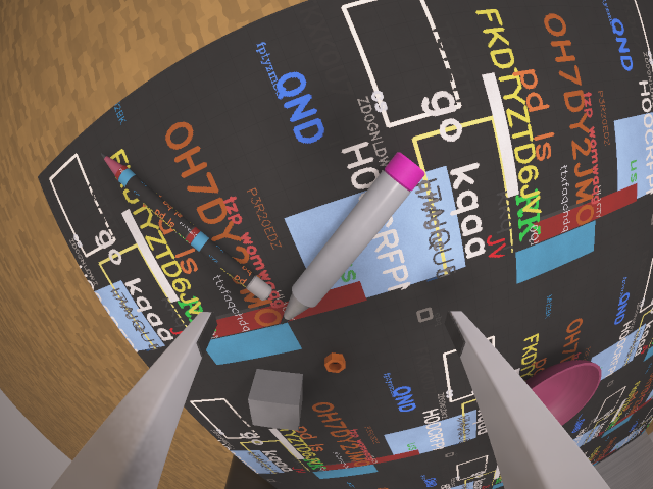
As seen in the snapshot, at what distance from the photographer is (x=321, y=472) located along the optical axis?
286 millimetres

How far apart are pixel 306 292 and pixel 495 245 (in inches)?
4.52

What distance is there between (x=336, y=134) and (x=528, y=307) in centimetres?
17.5

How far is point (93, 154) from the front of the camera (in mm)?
148

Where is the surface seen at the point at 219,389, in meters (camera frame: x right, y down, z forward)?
(-0.090, 0.123, 0.225)

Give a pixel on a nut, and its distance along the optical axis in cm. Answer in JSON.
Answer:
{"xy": [335, 366], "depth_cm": 20.2}

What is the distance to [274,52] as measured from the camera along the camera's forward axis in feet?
0.415

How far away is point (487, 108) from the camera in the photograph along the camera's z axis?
0.433ft

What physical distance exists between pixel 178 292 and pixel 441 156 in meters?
0.182

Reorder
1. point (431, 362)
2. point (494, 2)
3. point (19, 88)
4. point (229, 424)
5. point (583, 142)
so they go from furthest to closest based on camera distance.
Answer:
point (19, 88), point (229, 424), point (431, 362), point (583, 142), point (494, 2)

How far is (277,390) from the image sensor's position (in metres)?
0.193

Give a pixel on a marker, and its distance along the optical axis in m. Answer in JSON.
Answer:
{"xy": [354, 233], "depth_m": 0.146}

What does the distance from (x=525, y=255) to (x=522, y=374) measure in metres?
0.125

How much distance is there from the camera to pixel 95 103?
2.285 ft

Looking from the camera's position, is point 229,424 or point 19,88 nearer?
point 229,424

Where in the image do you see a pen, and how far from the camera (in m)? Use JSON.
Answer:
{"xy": [188, 230], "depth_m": 0.157}

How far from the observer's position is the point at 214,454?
1471mm

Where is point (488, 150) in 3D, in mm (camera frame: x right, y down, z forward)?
(86, -50, 141)

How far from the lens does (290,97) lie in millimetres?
136

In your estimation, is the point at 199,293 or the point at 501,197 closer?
the point at 501,197

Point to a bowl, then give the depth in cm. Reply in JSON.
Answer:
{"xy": [566, 387], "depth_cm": 21.5}

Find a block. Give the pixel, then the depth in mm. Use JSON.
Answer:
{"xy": [277, 399], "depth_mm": 186}
